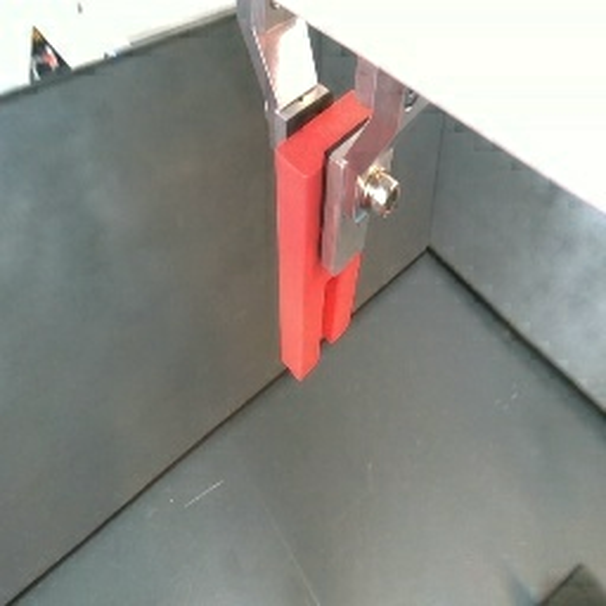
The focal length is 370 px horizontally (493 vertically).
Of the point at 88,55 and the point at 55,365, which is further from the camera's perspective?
the point at 88,55

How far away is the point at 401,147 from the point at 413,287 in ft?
0.34

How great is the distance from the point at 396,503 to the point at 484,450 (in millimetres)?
81

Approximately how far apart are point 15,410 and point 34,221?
89 mm

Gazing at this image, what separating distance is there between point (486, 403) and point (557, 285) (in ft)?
0.34

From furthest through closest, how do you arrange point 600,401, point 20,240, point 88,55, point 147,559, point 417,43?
point 88,55 → point 600,401 → point 147,559 → point 20,240 → point 417,43

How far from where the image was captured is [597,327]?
0.31m

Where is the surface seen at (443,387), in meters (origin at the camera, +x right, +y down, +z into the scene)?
(0.129, 0.053, 0.321)

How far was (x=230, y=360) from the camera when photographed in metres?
0.29

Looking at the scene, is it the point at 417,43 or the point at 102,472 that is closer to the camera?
the point at 417,43

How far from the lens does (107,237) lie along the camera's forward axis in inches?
9.81

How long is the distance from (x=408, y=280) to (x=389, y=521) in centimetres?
18.4

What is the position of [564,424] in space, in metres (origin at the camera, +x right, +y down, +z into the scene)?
(0.223, 0.074, 0.305)

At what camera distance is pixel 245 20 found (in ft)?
0.38

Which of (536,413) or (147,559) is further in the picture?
(536,413)

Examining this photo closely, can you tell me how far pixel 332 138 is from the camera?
125mm

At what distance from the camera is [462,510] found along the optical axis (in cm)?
27.1

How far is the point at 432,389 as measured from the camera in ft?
1.05

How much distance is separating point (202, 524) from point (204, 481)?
2.3cm

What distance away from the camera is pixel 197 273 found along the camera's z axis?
0.28 meters

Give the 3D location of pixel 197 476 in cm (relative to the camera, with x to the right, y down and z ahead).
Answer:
(-7.4, 9.7, 28.0)

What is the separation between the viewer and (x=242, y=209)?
29.3 cm

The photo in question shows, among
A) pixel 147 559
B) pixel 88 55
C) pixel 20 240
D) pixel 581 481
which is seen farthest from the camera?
pixel 88 55
